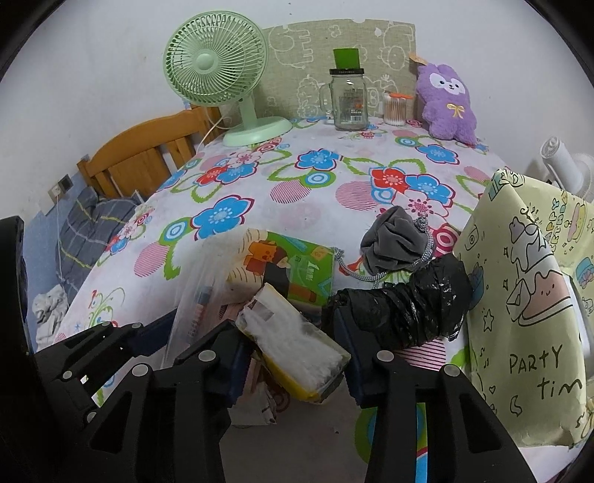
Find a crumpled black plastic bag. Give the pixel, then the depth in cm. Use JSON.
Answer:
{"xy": [408, 312], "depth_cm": 12.7}

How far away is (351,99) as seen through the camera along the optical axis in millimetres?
367

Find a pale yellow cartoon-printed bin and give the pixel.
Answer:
[527,297]

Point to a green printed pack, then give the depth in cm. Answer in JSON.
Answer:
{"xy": [297, 268], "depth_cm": 16.2}

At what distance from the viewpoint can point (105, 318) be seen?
0.192m

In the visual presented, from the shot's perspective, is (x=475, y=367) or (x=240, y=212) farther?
(x=240, y=212)

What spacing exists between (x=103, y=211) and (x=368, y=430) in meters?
1.115

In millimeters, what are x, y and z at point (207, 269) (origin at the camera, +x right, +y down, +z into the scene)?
(-57, 10, 142)

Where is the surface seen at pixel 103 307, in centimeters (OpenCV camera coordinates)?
(-23.8, 6.5, 20.4)

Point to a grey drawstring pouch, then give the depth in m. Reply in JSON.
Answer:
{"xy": [397, 242], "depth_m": 0.149}

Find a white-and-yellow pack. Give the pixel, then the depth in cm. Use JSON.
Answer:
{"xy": [297, 342], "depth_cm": 8.1}

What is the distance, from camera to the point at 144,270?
235mm

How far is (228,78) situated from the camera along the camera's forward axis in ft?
1.027

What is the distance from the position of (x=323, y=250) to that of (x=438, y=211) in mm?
155

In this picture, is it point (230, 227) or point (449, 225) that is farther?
point (230, 227)

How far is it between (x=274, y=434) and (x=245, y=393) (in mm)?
38

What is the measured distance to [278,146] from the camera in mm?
411

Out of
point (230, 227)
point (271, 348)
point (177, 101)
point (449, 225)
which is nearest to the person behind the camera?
point (271, 348)

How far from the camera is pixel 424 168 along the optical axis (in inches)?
11.33

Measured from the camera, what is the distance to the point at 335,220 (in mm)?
235

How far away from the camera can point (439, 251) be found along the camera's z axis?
0.605ft

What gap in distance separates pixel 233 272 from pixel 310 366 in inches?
3.70
